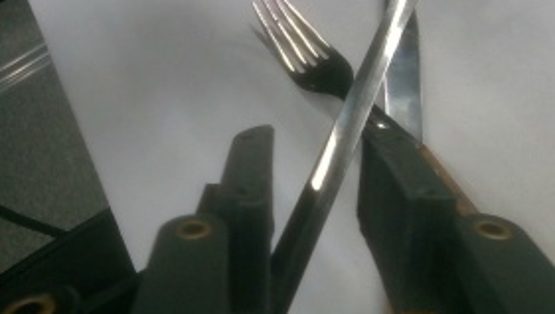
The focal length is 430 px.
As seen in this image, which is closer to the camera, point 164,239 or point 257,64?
point 164,239

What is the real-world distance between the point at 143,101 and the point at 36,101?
1016mm

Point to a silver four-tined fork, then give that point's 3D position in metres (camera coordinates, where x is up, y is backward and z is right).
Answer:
[301, 48], at (0.051, -0.197, 0.011)

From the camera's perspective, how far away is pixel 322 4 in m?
0.21

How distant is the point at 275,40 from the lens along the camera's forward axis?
0.660 ft

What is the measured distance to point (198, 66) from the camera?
0.667 feet

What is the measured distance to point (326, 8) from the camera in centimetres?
20.5

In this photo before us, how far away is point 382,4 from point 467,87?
58mm

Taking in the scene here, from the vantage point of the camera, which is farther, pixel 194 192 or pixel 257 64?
pixel 257 64

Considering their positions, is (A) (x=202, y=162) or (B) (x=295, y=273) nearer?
(B) (x=295, y=273)

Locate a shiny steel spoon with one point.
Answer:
[394,20]

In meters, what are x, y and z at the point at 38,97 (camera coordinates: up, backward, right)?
(0.148, -1.058, -0.595)

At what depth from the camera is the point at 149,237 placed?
0.563 feet

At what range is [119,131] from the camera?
19.6 centimetres

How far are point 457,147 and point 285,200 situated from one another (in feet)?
0.23

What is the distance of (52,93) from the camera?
3.467 feet

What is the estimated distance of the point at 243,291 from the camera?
0.08 metres

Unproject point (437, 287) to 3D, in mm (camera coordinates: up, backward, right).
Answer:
(-22, -76, 28)

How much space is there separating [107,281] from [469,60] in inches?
9.82
